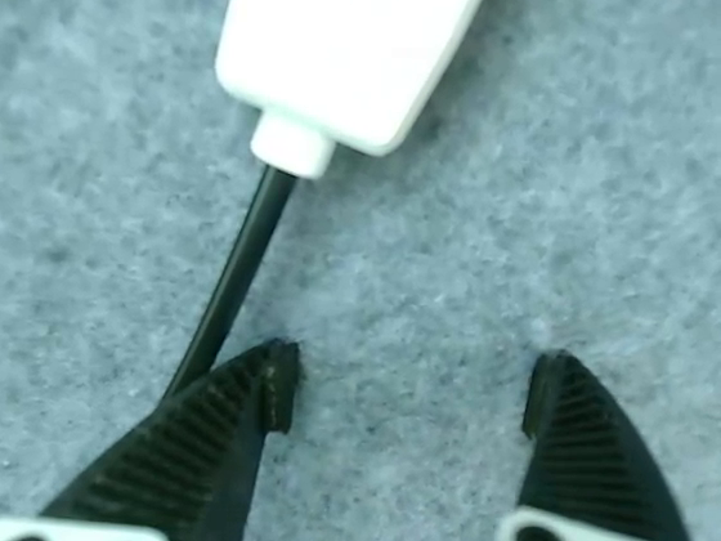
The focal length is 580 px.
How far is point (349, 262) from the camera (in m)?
0.142
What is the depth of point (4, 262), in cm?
14.7
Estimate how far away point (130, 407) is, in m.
0.159
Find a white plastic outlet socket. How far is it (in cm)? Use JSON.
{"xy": [348, 39], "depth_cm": 10.0}
